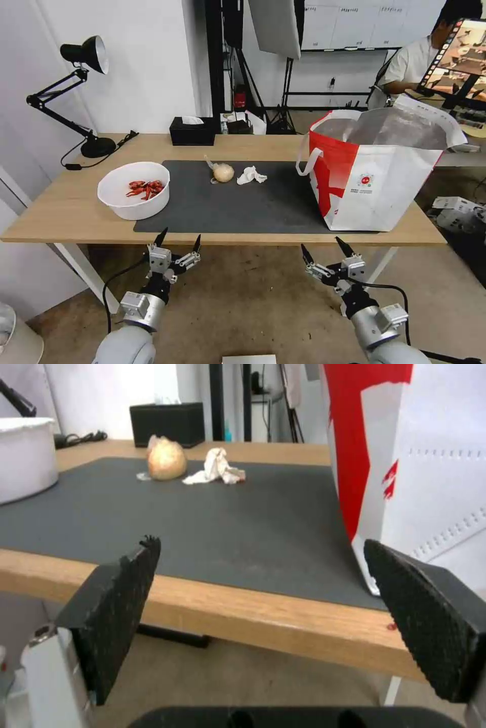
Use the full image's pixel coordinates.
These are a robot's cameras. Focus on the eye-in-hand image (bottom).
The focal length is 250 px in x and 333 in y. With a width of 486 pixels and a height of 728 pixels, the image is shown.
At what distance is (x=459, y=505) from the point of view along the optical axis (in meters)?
0.19

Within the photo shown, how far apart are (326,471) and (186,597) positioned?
1.301 feet

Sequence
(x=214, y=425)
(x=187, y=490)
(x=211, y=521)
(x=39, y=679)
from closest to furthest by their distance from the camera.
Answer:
(x=39, y=679) → (x=211, y=521) → (x=187, y=490) → (x=214, y=425)

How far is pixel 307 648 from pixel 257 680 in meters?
0.94

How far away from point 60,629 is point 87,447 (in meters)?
0.93

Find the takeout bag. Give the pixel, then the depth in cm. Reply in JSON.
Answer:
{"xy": [425, 465], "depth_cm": 19.1}

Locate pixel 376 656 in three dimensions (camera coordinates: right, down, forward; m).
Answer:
(0.118, 0.074, 0.216)

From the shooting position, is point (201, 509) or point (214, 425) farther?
point (214, 425)

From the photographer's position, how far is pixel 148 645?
49.47 inches

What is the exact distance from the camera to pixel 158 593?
0.26 metres

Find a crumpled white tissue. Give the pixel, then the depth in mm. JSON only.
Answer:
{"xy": [215, 469], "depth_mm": 492}

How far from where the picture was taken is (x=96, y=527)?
36.9 cm

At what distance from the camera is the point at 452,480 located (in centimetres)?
18.8

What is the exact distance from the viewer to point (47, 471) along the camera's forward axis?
1.547ft

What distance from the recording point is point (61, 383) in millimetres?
945

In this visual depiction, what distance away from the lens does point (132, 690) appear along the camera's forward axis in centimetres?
107.5

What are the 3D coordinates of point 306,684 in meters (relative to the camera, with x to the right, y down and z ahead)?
(0.274, 0.453, 1.065)

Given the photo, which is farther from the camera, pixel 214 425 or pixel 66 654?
pixel 214 425

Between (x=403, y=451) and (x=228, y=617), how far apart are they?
0.602ft
